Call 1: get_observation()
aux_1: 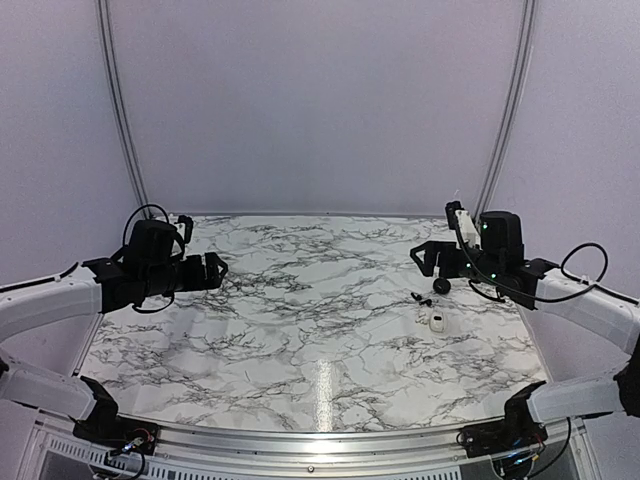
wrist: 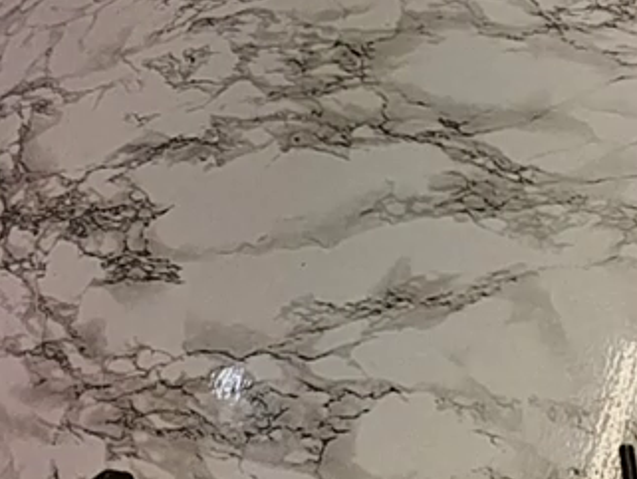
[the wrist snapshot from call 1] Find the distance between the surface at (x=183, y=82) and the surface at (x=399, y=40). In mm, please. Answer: about 167 millimetres
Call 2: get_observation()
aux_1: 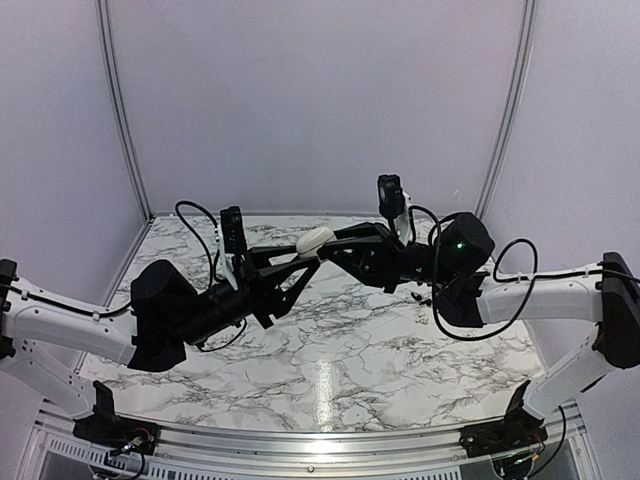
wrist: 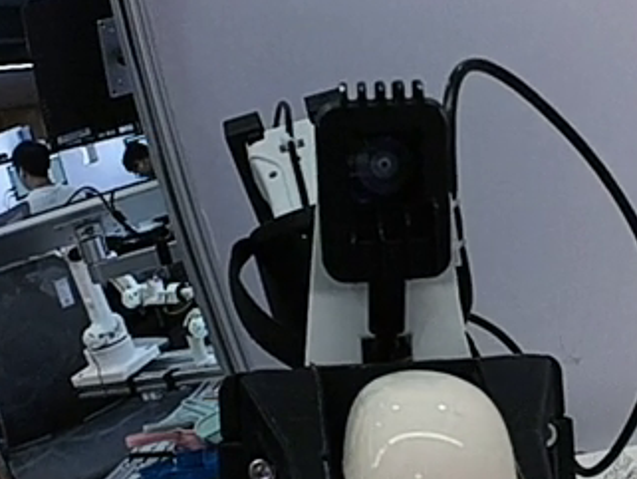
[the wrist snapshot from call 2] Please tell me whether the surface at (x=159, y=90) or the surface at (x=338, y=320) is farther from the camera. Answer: the surface at (x=159, y=90)
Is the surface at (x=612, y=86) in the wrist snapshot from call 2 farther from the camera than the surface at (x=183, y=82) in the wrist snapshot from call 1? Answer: yes
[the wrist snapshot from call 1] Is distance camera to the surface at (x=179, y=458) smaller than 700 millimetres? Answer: yes
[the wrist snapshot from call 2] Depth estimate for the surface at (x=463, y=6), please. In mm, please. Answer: about 658 millimetres
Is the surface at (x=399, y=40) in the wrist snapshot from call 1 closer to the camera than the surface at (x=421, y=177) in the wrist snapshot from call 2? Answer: no
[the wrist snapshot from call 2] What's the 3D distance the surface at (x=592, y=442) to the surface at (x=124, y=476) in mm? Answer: about 660 millimetres
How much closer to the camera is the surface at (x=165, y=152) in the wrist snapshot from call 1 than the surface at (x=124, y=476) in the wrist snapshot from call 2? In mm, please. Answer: 506 millimetres
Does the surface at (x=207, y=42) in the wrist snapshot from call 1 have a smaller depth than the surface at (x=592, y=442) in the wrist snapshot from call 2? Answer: yes
